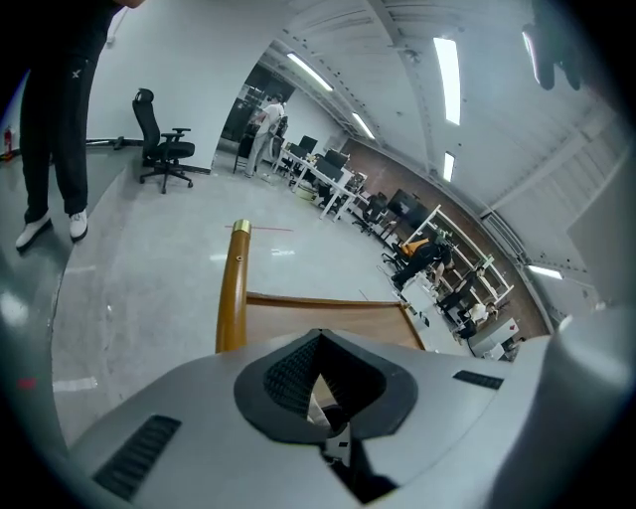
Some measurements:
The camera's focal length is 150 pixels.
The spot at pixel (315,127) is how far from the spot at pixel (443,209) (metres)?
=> 4.88 m.
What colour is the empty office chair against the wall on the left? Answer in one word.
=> Black
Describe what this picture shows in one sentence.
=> A fisheye view from a gripper shows a wooden piece of furniture with an upright post in a large workshop-like office, with people, desks and chairs in the background.
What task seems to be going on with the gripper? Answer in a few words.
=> Unclear; the gripper is near wooden furniture
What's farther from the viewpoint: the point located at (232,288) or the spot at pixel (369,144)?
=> The spot at pixel (369,144).
